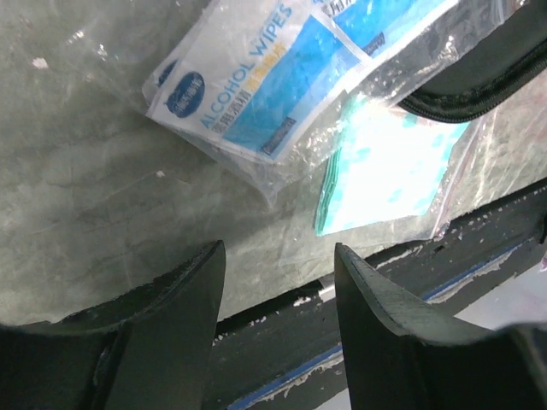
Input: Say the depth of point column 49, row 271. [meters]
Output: 0.121
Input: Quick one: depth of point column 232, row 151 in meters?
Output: 0.127
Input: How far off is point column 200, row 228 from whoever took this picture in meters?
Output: 0.144
